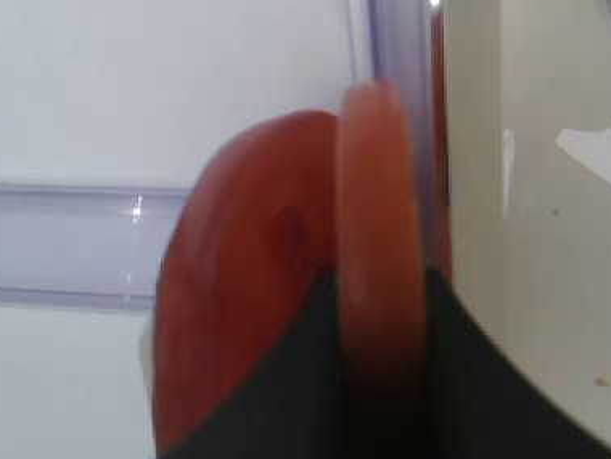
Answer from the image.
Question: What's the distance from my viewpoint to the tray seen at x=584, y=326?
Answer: around 17.9 centimetres

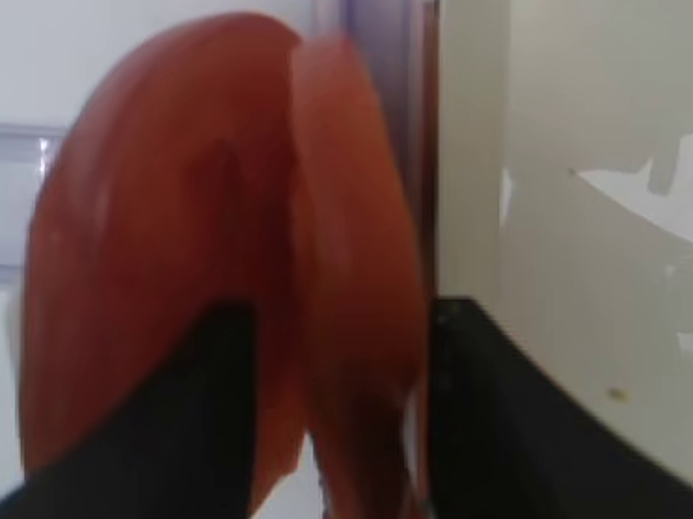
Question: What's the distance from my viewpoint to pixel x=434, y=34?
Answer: around 14.7 centimetres

